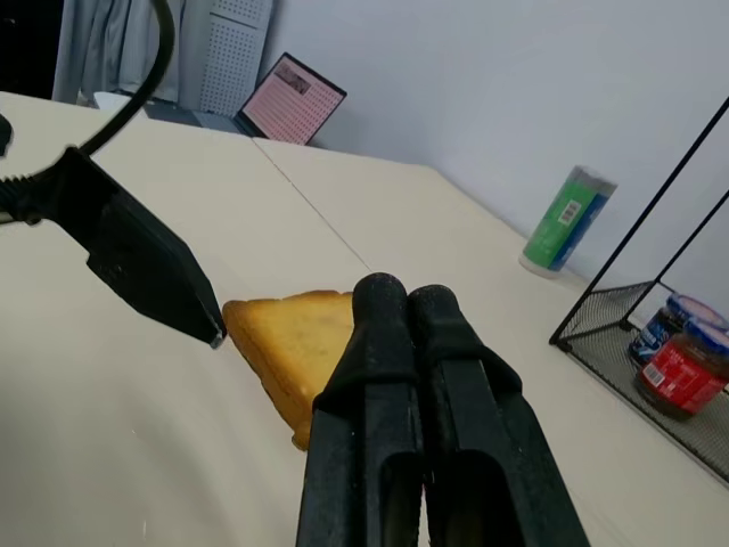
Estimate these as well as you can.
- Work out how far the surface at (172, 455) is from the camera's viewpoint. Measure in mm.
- 214 millimetres
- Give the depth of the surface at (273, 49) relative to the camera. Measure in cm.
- 133.0 centimetres
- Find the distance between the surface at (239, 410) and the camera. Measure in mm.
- 249 millimetres
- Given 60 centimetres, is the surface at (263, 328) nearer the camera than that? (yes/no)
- yes
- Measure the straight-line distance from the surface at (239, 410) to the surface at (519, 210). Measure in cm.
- 60.6 centimetres
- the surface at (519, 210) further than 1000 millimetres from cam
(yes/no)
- no
